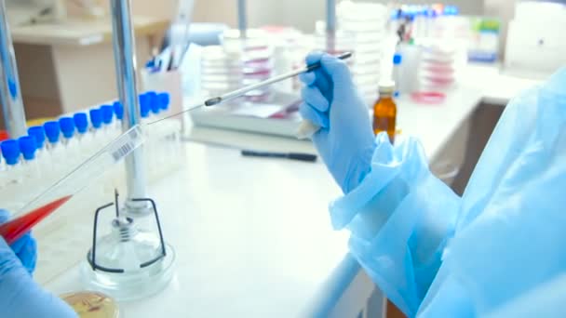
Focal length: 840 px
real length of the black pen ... 0.116 metres.
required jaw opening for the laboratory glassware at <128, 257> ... 0.107 metres.
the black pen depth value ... 1.316 metres.
